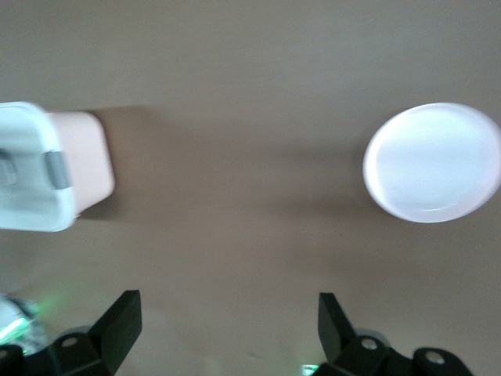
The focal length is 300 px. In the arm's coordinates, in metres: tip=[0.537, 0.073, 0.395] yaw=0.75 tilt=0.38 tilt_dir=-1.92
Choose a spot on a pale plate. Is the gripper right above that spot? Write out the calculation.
Pale plate: at (436, 162)
Spot straight below the gripper: (319, 161)
Error right in the picture ≈ 0.178 m
Error up in the picture ≈ 0.009 m
Picture right, in the arm's axes = (cos(yaw), sin(yaw)) = (cos(0.75), sin(0.75)) = (0.732, 0.682)
Picture up, in the arm's axes = (-sin(yaw), cos(yaw)) = (-0.682, 0.732)
Move = error right * picture right + error up * picture up = 0.178 * (0.732, 0.682) + 0.009 * (-0.682, 0.732) = (0.124, 0.128) m
New position = tip + move = (0.537, 0.073) + (0.124, 0.128) = (0.661, 0.201) m
Length of the move = sqrt(0.124^2 + 0.128^2) = 0.178 m
Lined up (within 0.02 m)? 0.178 >= 0.02, so no
